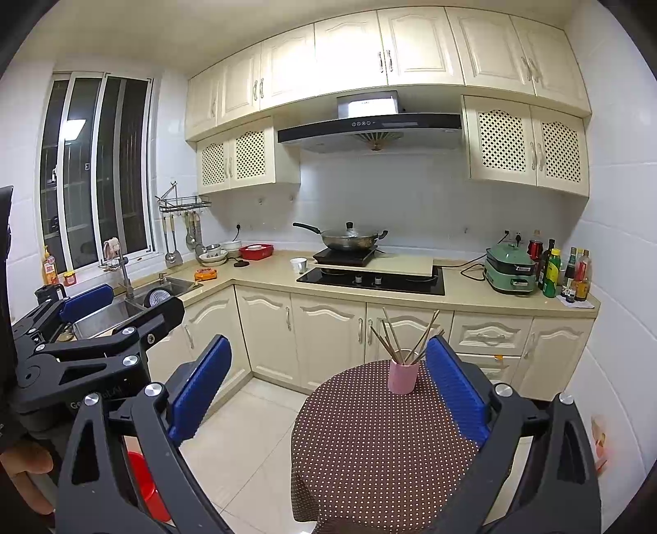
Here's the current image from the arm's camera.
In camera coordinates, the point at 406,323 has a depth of 42.7 in.
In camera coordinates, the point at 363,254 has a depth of 51.7 in.
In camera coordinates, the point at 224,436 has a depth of 44.2 in.
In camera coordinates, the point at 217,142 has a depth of 60.4 in.
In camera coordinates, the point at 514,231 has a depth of 48.5 in.
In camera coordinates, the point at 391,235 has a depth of 62.0 in.
